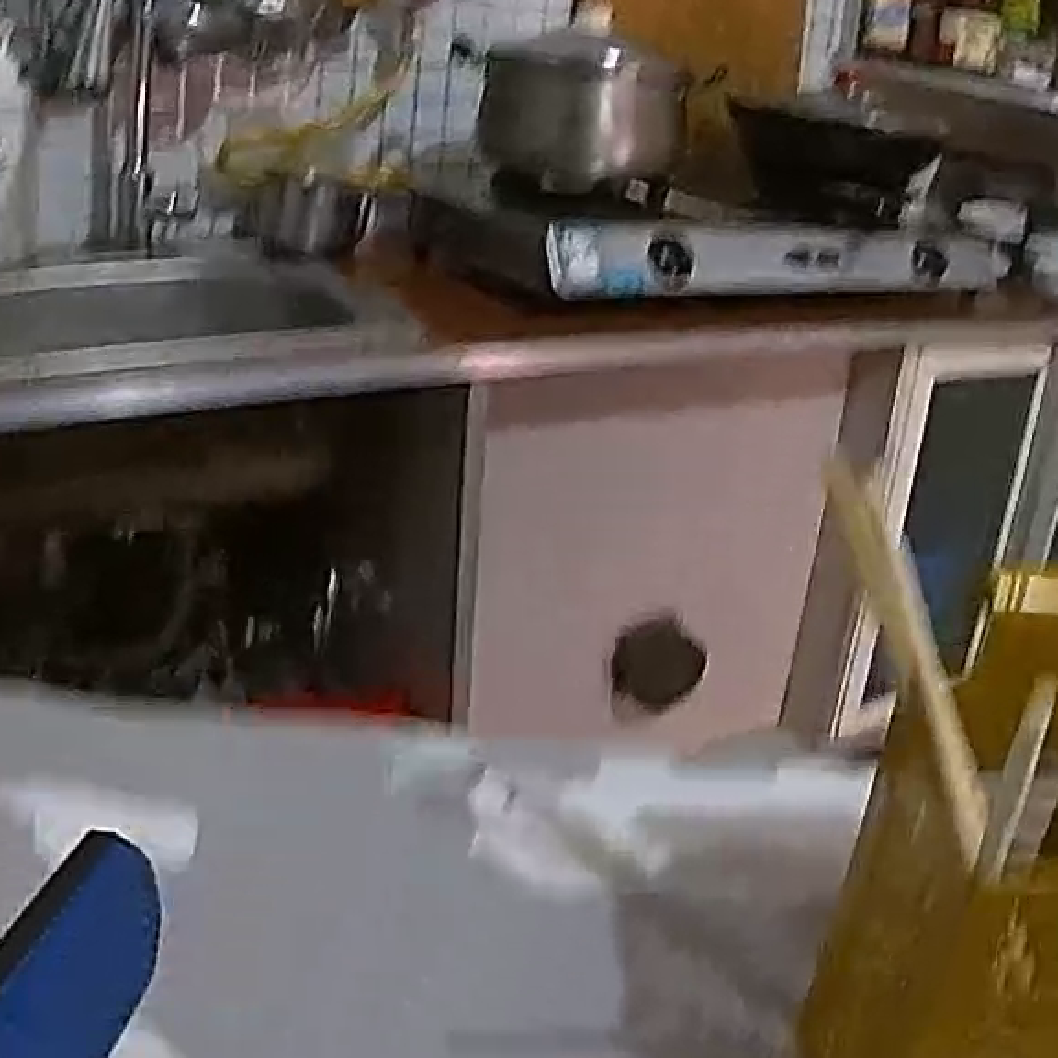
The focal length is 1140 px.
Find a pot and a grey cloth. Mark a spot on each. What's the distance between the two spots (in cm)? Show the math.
Pot: at (579, 114), depth ≈ 120.3 cm
Grey cloth: at (478, 1035), depth ≈ 32.6 cm
Difference across the image ≈ 61.3 cm
Depth difference = 120.3 - 32.6 = 87.7 cm
Distance = √(difference across the image² + depth difference²) = √(61.3² + 87.7²) = 107.0 cm
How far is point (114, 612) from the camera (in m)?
1.292
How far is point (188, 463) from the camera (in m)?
0.990
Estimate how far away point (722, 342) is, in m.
1.165
